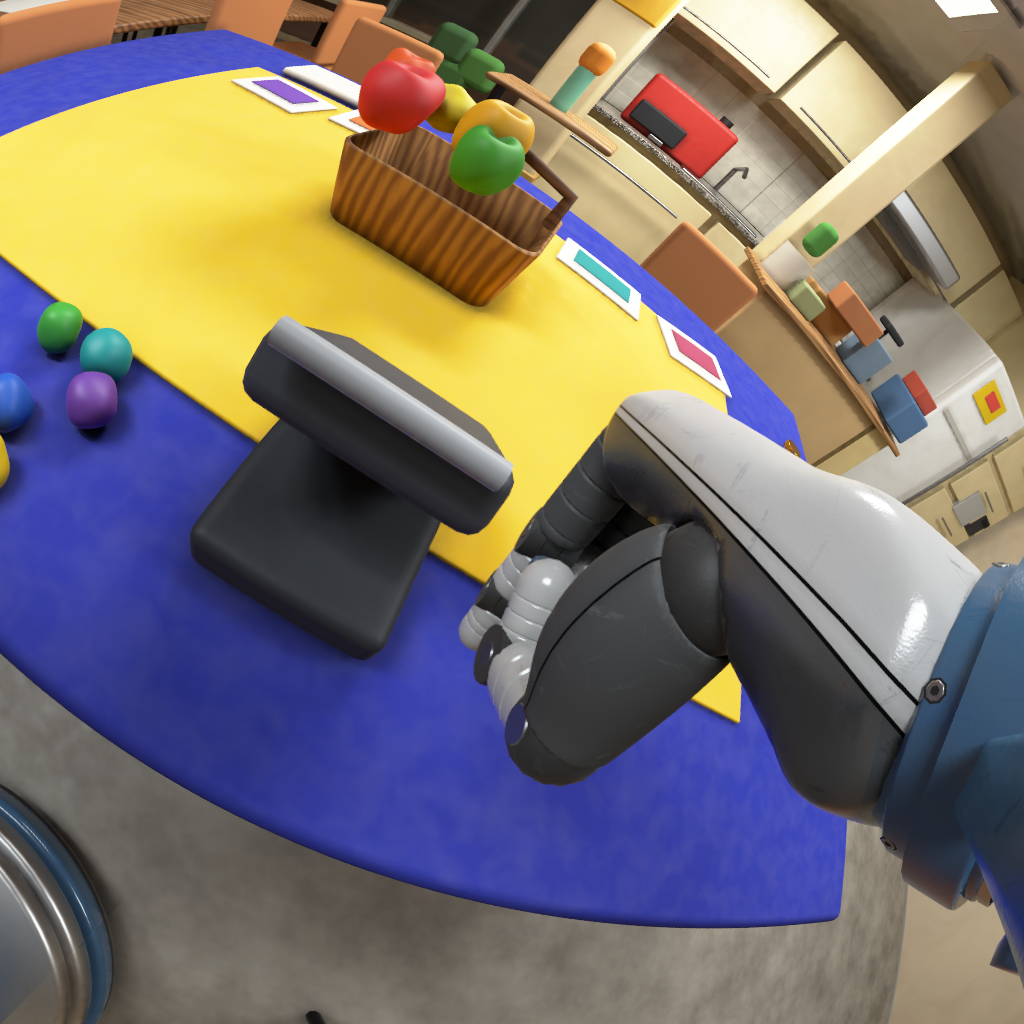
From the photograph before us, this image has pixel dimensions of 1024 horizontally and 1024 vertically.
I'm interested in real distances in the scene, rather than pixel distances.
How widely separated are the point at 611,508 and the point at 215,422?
46.1cm

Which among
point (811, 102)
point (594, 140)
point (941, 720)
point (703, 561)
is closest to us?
point (941, 720)

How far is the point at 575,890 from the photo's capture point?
0.429 m

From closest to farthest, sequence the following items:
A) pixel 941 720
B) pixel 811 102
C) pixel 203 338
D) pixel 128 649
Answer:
pixel 941 720, pixel 128 649, pixel 203 338, pixel 811 102

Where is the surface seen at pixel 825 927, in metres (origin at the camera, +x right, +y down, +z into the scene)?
(1.588, 2.105, 1.522)

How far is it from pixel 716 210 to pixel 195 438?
143.68 inches

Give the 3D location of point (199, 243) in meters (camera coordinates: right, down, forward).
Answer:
(-0.445, -0.382, 0.538)

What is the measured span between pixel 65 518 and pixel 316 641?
275 millimetres

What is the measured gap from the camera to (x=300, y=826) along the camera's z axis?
13.25 inches

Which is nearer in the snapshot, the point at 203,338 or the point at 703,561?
the point at 703,561

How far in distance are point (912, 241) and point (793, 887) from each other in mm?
4144

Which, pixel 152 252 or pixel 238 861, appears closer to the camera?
pixel 152 252

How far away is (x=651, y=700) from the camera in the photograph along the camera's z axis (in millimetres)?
104

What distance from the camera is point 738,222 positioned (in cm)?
280.7

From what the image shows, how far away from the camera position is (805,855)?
640mm

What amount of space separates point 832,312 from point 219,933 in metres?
3.549

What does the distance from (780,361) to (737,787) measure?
2379 mm

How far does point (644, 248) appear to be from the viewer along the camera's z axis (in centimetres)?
318.3

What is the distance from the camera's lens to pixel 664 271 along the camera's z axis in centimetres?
180.5

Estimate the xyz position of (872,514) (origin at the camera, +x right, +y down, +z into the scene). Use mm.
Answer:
(63, 0, 71)

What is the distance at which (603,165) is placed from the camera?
9.189 ft

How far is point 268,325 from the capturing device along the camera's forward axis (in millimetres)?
547

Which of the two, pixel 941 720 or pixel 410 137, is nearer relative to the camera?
pixel 941 720
